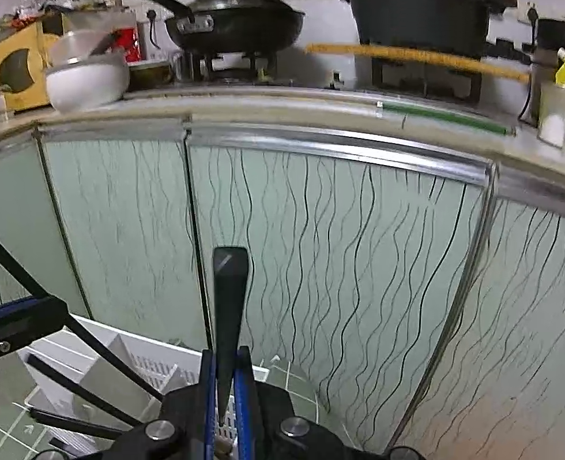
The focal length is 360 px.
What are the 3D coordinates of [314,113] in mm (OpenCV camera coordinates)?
(46, -154, 452)

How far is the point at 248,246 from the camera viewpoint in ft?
1.927

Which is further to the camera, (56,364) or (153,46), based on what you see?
(153,46)

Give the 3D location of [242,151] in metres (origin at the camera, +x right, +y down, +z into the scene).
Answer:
(-0.057, -0.117, 0.515)

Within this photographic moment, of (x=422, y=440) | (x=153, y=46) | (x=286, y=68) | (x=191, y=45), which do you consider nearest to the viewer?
(x=422, y=440)

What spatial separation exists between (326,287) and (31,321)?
46.8 centimetres

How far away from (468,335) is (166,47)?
1230 millimetres

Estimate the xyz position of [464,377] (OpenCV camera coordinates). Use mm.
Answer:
(310, 223, 490)

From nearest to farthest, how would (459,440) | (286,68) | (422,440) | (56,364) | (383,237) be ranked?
(56,364) → (383,237) → (459,440) → (422,440) → (286,68)

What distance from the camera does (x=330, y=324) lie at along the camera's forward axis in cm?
58.5

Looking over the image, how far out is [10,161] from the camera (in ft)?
2.073

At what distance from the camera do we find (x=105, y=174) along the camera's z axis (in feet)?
2.132

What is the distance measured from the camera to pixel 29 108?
0.882 meters

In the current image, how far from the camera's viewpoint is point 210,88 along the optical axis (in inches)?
23.96

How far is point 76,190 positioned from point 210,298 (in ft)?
1.320

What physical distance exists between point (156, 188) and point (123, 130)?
0.419ft

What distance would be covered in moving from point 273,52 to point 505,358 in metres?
0.754

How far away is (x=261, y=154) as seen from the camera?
50.6 centimetres

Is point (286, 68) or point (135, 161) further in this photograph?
point (286, 68)

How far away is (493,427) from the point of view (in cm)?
50.0

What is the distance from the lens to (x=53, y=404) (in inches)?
10.89

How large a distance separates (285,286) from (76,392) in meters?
0.436

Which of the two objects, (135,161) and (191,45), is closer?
(135,161)
